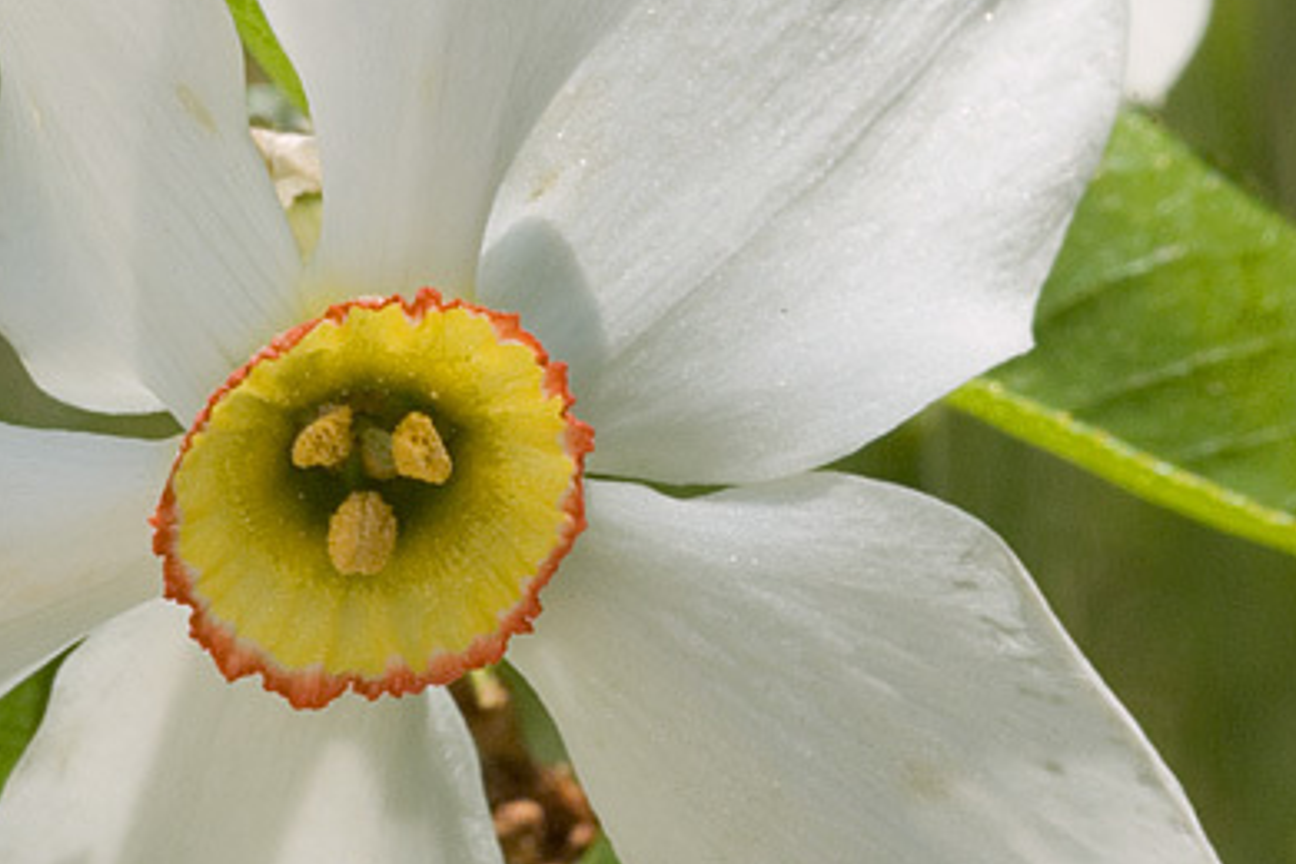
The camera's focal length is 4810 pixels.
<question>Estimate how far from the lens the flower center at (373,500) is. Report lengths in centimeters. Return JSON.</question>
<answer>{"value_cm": 14}</answer>
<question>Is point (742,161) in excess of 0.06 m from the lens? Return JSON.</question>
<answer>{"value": true}</answer>
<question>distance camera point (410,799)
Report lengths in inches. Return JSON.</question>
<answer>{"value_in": 6}</answer>
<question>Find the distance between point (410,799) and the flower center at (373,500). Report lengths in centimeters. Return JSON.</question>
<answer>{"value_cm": 1}</answer>
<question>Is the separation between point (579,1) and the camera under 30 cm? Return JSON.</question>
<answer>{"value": true}</answer>
